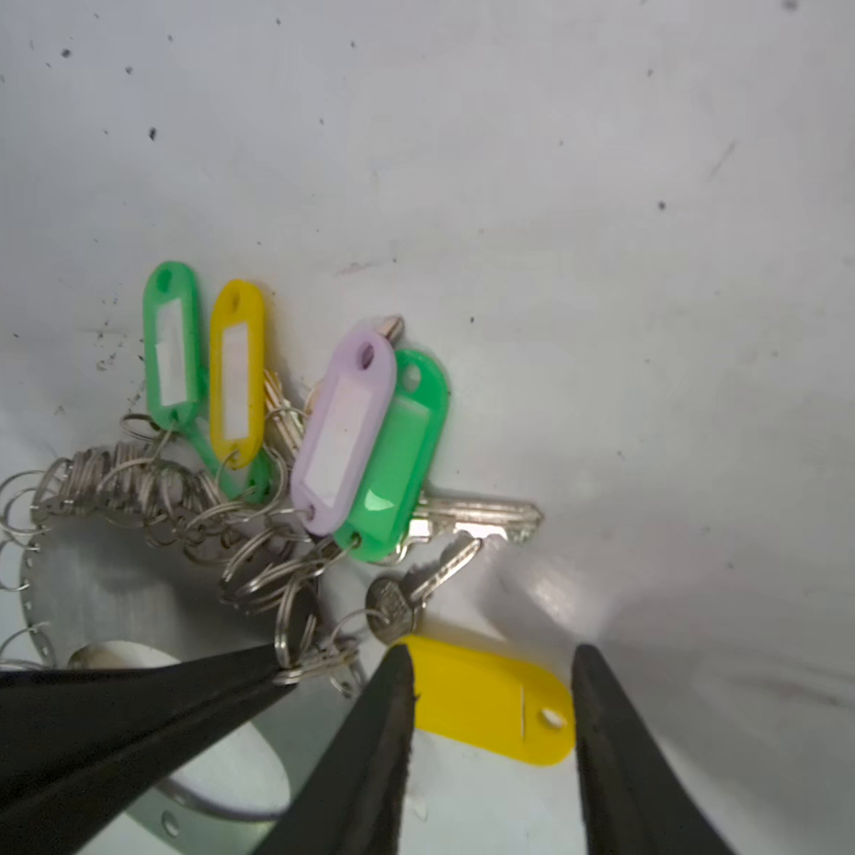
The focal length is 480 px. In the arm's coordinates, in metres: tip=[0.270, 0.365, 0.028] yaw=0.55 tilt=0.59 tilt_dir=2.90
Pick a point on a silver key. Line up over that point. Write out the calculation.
Silver key: at (395, 598)
Going straight down, the gripper lands at: (513, 636)
Gap right in the image ≈ -0.031 m
Gap up in the image ≈ 0.003 m
Image right, in the arm's axes = (cos(yaw), sin(yaw)) = (cos(0.55), sin(0.55)) = (0.853, 0.523)
Image up, in the arm's axes = (-sin(yaw), cos(yaw)) = (-0.523, 0.853)
Move = gap right × image right + gap up × image up = -0.031 × (0.853, 0.523) + 0.003 × (-0.523, 0.853) = (-0.028, -0.014) m
Target = tip + move = (0.270, 0.365) + (-0.028, -0.014) = (0.242, 0.351) m
Length of the move = √((-0.028)² + (-0.014)²) = 0.031 m
Lined up before moving (within 0.02 m)? 0.031 ≥ 0.02, so no
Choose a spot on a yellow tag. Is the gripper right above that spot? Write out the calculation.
Yellow tag: at (489, 702)
Going straight down, the gripper lands at: (513, 636)
Gap right in the image ≈ -0.004 m
Gap up in the image ≈ -0.014 m
Image right, in the arm's axes = (cos(yaw), sin(yaw)) = (cos(0.55), sin(0.55)) = (0.853, 0.523)
Image up, in the arm's axes = (-sin(yaw), cos(yaw)) = (-0.523, 0.853)
Move = gap right × image right + gap up × image up = -0.004 × (0.853, 0.523) + (-0.014) × (-0.523, 0.853) = (0.004, -0.014) m
Target = tip + move = (0.270, 0.365) + (0.004, -0.014) = (0.274, 0.351) m
Length of the move = √(0.004² + (-0.014)²) = 0.015 m
Lined up (within 0.02 m)? 0.015 < 0.02, so yes
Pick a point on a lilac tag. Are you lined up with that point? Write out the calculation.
Lilac tag: at (343, 425)
Going straight down, the gripper lands at: (513, 636)
Gap right in the image ≈ -0.040 m
Gap up in the image ≈ 0.044 m
Image right, in the arm's axes = (cos(yaw), sin(yaw)) = (cos(0.55), sin(0.55)) = (0.853, 0.523)
Image up, in the arm's axes = (-sin(yaw), cos(yaw)) = (-0.523, 0.853)
Move = gap right × image right + gap up × image up = -0.040 × (0.853, 0.523) + 0.044 × (-0.523, 0.853) = (-0.057, 0.017) m
Target = tip + move = (0.270, 0.365) + (-0.057, 0.017) = (0.213, 0.382) m
Length of the move = √((-0.057)² + 0.017²) = 0.059 m
Lined up (within 0.02 m)? 0.059 ≥ 0.02, so no
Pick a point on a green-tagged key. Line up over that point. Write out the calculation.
Green-tagged key: at (371, 532)
Going straight down, the gripper lands at: (513, 636)
Gap right in the image ≈ -0.033 m
Gap up in the image ≈ 0.020 m
Image right, in the arm's axes = (cos(yaw), sin(yaw)) = (cos(0.55), sin(0.55)) = (0.853, 0.523)
Image up, in the arm's axes = (-sin(yaw), cos(yaw)) = (-0.523, 0.853)
Move = gap right × image right + gap up × image up = -0.033 × (0.853, 0.523) + 0.020 × (-0.523, 0.853) = (-0.039, 0.000) m
Target = tip + move = (0.270, 0.365) + (-0.039, 0.000) = (0.231, 0.365) m
Length of the move = √((-0.039)² + 0.000²) = 0.039 m
Lined up before moving (within 0.02 m)? 0.039 ≥ 0.02, so no
